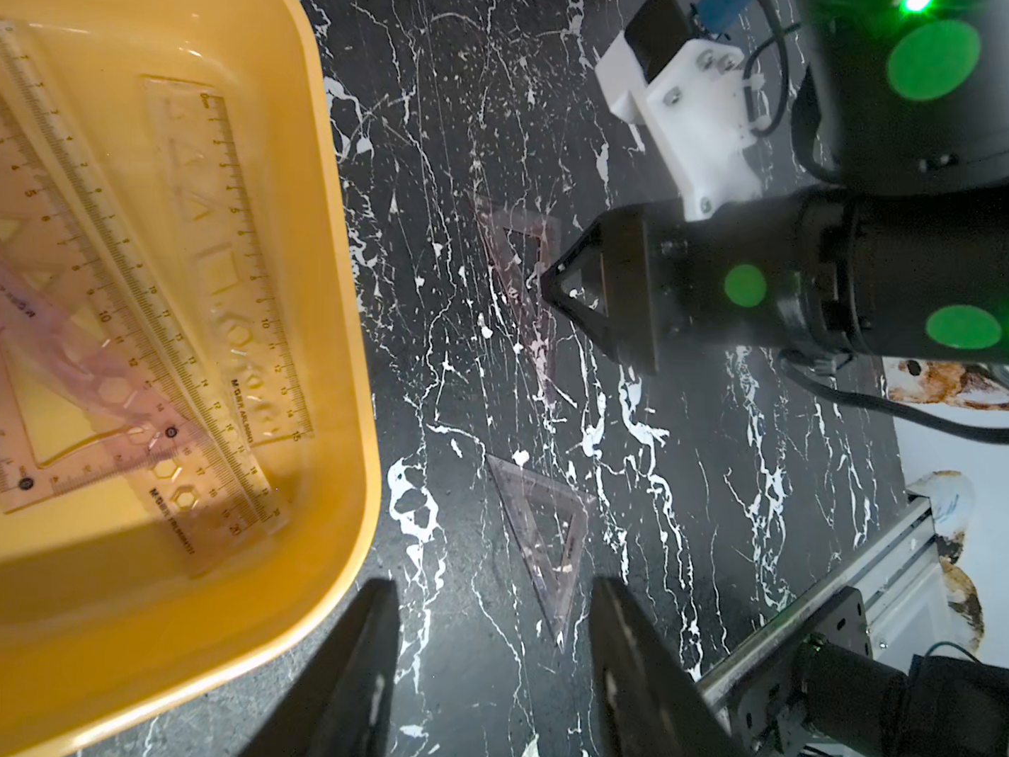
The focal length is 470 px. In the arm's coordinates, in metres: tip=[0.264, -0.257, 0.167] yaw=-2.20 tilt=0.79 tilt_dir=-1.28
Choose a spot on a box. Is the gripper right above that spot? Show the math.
Box: at (349, 376)
Spot straight below the gripper: (365, 514)
Error right in the picture ≈ -0.007 m
Error up in the picture ≈ 0.047 m
Picture right, in the arm's axes = (cos(yaw), sin(yaw)) = (cos(-2.20), sin(-2.20)) = (-0.589, -0.808)
Picture up, in the arm's axes = (-sin(yaw), cos(yaw)) = (0.808, -0.589)
Move = error right * picture right + error up * picture up = -0.007 * (-0.589, -0.808) + 0.047 * (0.808, -0.589) = (0.042, -0.022) m
Goal = tip + move = (0.264, -0.257) + (0.042, -0.022) = (0.306, -0.279) m
Distance to move = sqrt(0.042^2 + (-0.022)^2) = 0.047 m
Lined up (within 0.02 m)? 0.047 >= 0.02, so no
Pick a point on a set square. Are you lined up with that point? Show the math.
Set square: at (544, 545)
Spot straight below the gripper: (365, 514)
Error right in the picture ≈ 0.128 m
Error up in the picture ≈ -0.043 m
Picture right, in the arm's axes = (cos(yaw), sin(yaw)) = (cos(-2.20), sin(-2.20)) = (-0.589, -0.808)
Picture up, in the arm's axes = (-sin(yaw), cos(yaw)) = (0.808, -0.589)
Move = error right * picture right + error up * picture up = 0.128 * (-0.589, -0.808) + (-0.043) * (0.808, -0.589) = (-0.110, -0.078) m
Goal = tip + move = (0.264, -0.257) + (-0.110, -0.078) = (0.154, -0.335) m
Distance to move = sqrt((-0.110)^2 + (-0.078)^2) = 0.135 m
Lined up (within 0.02 m)? 0.135 >= 0.02, so no
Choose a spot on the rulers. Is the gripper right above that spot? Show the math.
Rulers: at (129, 265)
Spot straight below the gripper: (365, 514)
Error right in the picture ≈ -0.083 m
Error up in the picture ≈ 0.090 m
Picture right, in the arm's axes = (cos(yaw), sin(yaw)) = (cos(-2.20), sin(-2.20)) = (-0.589, -0.808)
Picture up, in the arm's axes = (-sin(yaw), cos(yaw)) = (0.808, -0.589)
Move = error right * picture right + error up * picture up = -0.083 * (-0.589, -0.808) + 0.090 * (0.808, -0.589) = (0.122, 0.014) m
Goal = tip + move = (0.264, -0.257) + (0.122, 0.014) = (0.386, -0.243) m
Distance to move = sqrt(0.122^2 + 0.014^2) = 0.123 m
Lined up (within 0.02 m)? 0.123 >= 0.02, so no
